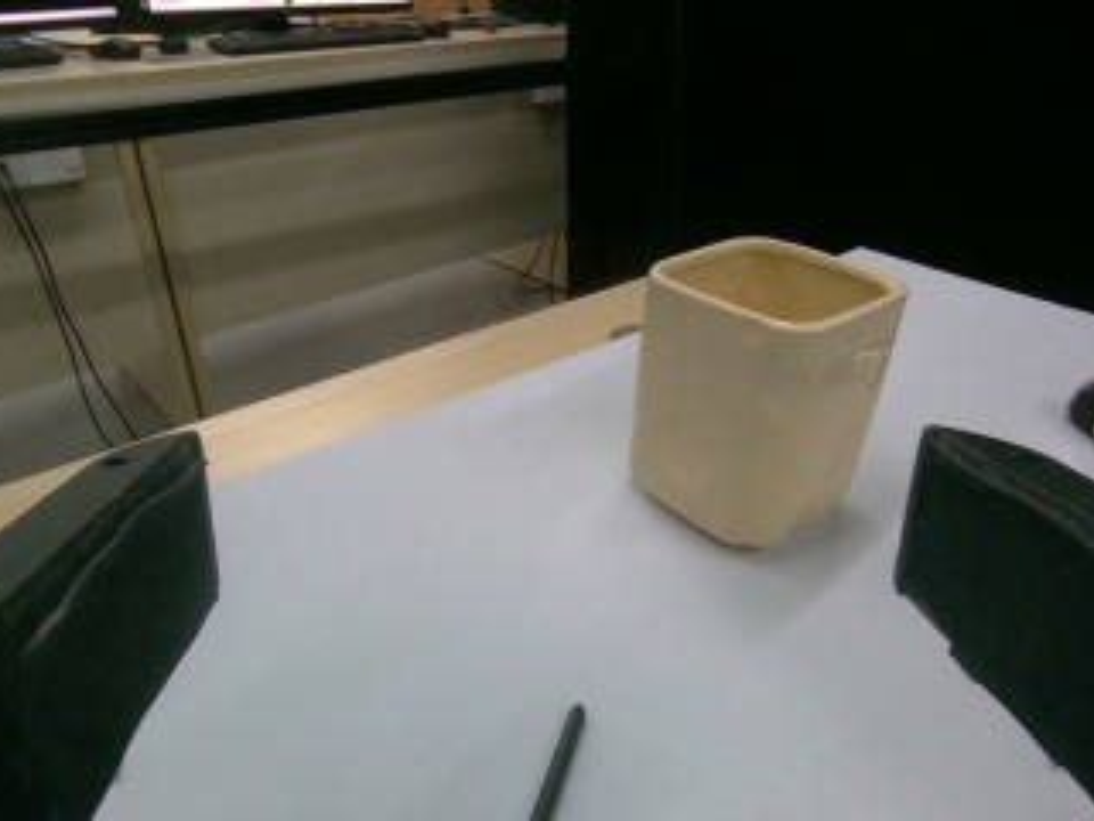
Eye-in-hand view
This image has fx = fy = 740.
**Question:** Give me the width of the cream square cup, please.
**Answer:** Approximately 0.098 metres.

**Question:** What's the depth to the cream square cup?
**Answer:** I'd estimate 0.279 metres.

